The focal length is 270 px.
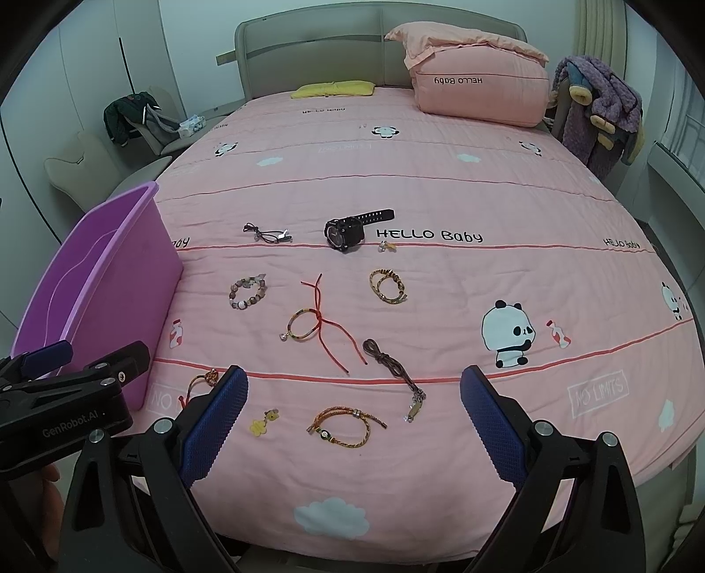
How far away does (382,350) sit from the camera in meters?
0.333

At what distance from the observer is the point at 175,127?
1086 mm

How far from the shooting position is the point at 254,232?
499 mm

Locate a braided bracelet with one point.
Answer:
(342, 426)

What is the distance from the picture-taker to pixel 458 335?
0.343 meters

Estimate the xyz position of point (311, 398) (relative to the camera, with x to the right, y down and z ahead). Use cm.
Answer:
(-5.0, 11.4, 30.2)

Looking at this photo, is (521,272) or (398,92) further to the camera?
(398,92)

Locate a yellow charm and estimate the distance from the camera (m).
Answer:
(260, 424), 0.286 m

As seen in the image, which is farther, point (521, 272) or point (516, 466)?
point (521, 272)

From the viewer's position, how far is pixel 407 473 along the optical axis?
245mm

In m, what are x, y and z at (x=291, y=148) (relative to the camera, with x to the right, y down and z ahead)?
(-0.201, -0.486, 0.751)

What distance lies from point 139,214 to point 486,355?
1.718 ft

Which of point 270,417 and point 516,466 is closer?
point 516,466

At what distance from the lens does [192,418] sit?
72mm

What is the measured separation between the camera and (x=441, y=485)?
23.2 cm

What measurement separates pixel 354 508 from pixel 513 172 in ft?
2.800

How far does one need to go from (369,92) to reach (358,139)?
0.781m

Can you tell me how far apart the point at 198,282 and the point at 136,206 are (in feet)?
0.605

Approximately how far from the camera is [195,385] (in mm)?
316

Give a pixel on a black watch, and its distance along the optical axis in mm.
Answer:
(346, 232), 429 mm

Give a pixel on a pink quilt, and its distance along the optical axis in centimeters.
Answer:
(441,199), 53.6 centimeters
